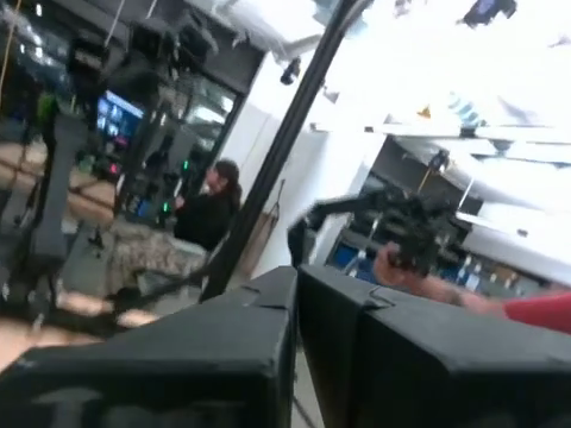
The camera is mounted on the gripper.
[request] How far does the camera sit from point (149, 279) (m)? Roughly is fine. Tell me briefly.
[reply] It's 2.5 metres away.
[request] Work out whether point (366, 400) or point (501, 172) is the more distant one. Tell me briefly.
[reply] Point (501, 172) is the more distant one.
[request] Which one's further back, point (537, 86) or point (570, 139)? Tell me briefly.
[reply] Point (537, 86) is further away.
[request] Point (535, 200) — depth (m)? Roughly is fine. Tell me briefly.
[reply] Depth: 4.9 metres.
[request] How far apart, point to point, are point (537, 86) and point (535, 200) (m)? Roughly is fine. Tell me briefly.
[reply] Just about 2.2 metres.
[request] Taking depth into account, what's the distance between point (366, 400) and point (570, 139) (m)? Roughly is fine. Tell me briefly.
[reply] Roughly 2.9 metres.
